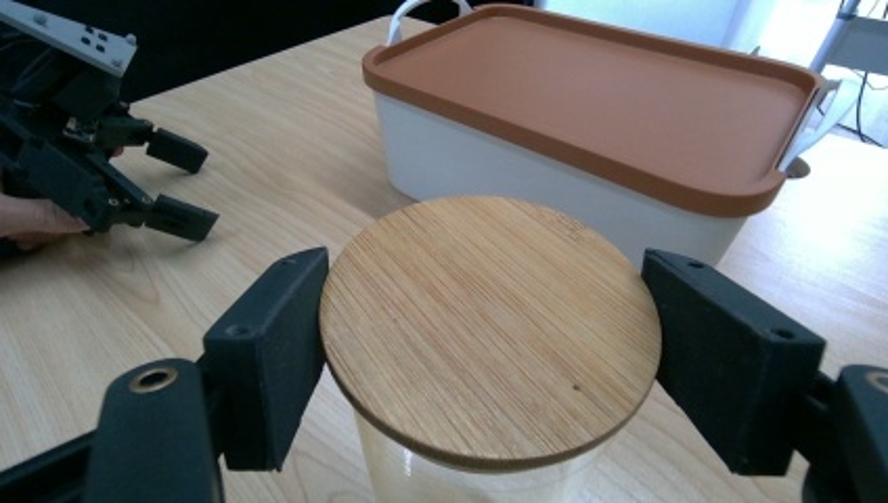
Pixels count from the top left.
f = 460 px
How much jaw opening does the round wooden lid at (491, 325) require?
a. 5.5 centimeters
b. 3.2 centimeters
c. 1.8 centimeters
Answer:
a
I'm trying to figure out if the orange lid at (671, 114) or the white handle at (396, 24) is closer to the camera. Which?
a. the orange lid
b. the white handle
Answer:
a
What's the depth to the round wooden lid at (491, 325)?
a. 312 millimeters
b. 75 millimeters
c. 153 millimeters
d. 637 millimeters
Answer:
b
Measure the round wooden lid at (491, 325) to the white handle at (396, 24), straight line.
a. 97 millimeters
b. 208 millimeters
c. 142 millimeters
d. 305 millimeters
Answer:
d
